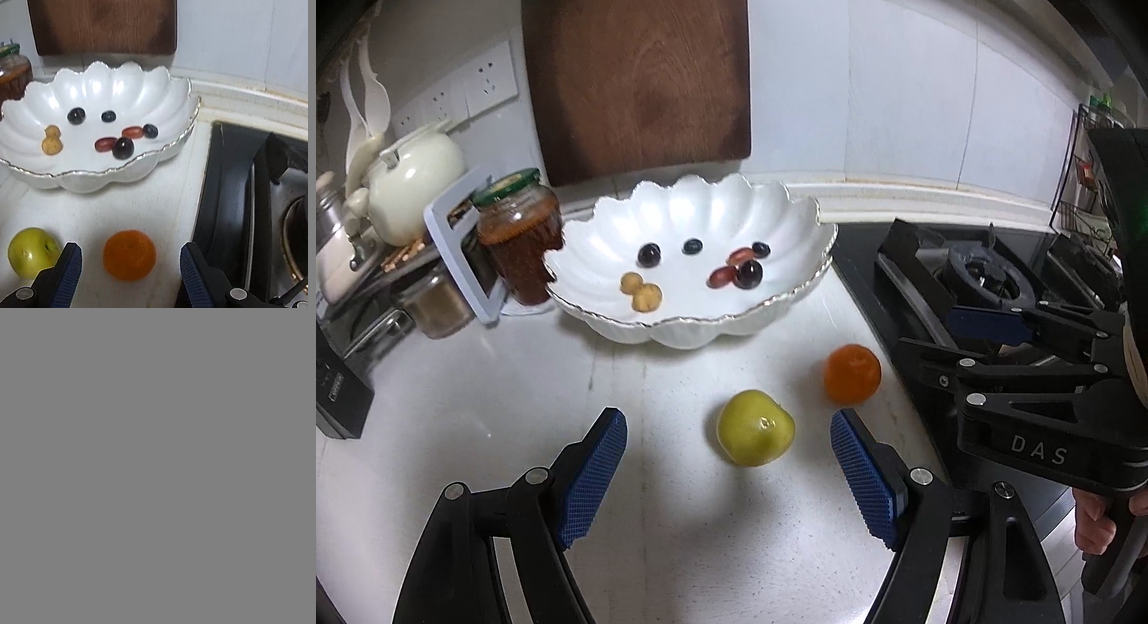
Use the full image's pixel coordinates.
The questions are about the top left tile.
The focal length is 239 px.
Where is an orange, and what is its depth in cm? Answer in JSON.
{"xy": [129, 255], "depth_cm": 18.3}
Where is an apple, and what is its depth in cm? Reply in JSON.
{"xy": [33, 251], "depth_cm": 18.0}
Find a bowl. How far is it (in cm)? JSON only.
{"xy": [166, 87], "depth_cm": 34.6}
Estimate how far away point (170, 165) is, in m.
0.29
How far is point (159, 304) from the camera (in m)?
0.18
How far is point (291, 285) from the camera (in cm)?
16.5
